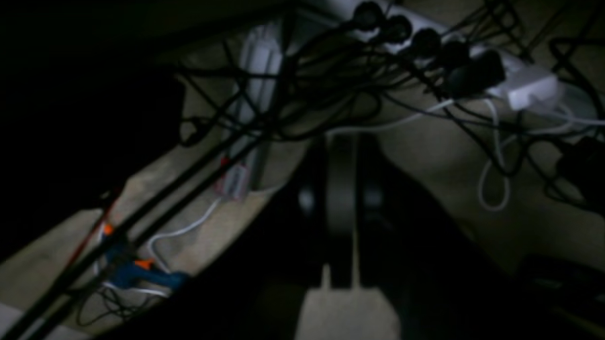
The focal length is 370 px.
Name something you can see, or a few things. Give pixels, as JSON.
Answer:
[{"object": "power strip", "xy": [491, 47]}]

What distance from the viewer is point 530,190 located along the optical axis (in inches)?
13.33

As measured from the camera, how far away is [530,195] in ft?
1.118

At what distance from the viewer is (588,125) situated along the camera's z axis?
302 millimetres

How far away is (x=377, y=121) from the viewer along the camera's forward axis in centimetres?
35.0
